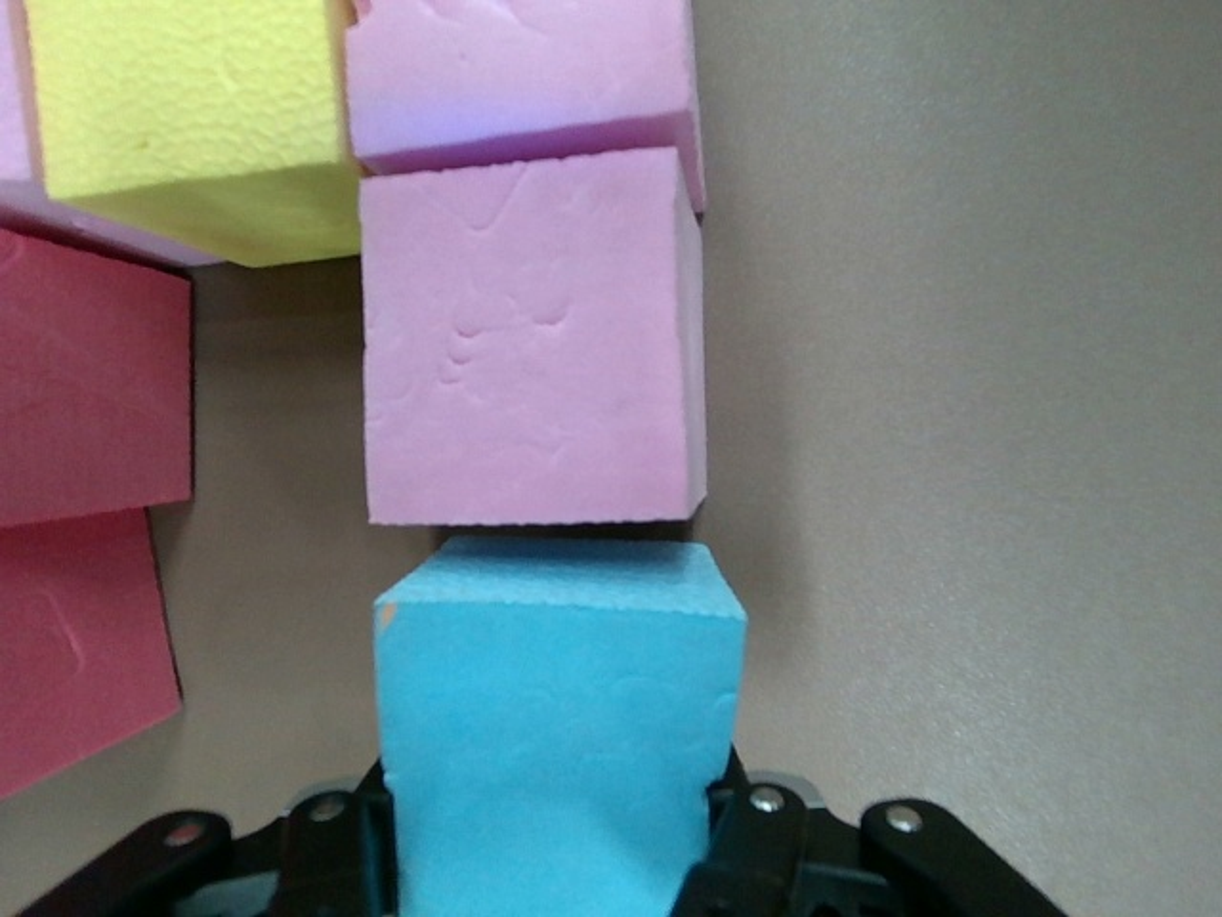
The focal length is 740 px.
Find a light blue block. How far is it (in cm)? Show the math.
Location: (558, 677)
Edges: (382, 726), (732, 726)
Apparent span = 732 − 382 = 350 px
Physical span ≈ 5.4 cm
Depth = focal length × physical span ÷ apparent span = 740 × 5.4 ÷ 350 = 11.4 cm
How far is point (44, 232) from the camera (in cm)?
16.1
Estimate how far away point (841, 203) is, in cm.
17.4
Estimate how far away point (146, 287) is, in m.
0.18
